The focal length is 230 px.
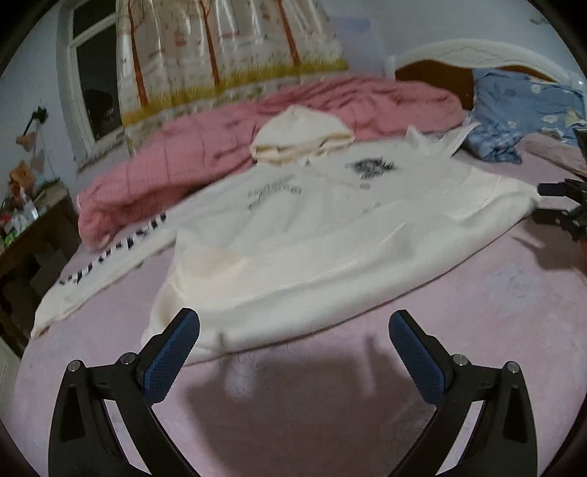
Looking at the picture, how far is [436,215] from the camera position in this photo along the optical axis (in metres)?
0.18

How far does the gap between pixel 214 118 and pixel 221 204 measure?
0.46m

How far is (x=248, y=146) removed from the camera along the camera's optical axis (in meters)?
0.65

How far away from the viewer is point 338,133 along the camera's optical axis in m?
0.60

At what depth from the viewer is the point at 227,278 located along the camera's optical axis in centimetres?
24.5

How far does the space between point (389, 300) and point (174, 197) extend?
0.60 metres

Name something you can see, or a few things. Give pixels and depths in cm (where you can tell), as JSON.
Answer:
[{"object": "headboard", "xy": [433, 73]}, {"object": "dark wooden desk", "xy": [33, 235]}, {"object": "heaped pink quilt", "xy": [206, 139], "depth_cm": 58.2}, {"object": "blue pillow", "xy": [525, 99]}, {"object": "pink bed sheet", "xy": [477, 330]}, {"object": "cream hoodie", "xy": [330, 228], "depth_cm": 28.5}]

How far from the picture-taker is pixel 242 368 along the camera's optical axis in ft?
0.51

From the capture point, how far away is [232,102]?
3.296 ft

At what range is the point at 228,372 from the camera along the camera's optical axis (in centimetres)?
15.3

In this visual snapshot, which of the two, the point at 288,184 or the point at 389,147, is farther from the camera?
the point at 389,147

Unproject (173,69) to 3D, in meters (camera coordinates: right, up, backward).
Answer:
(-0.608, 0.903, -0.772)

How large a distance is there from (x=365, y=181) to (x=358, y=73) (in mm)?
1368

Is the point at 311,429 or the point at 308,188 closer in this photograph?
the point at 311,429

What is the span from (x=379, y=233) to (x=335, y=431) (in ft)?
0.65

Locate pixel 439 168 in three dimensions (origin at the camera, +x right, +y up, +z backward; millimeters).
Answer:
(315, 163, -387)

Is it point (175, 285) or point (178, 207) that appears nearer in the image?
point (175, 285)

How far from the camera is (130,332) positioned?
0.677ft
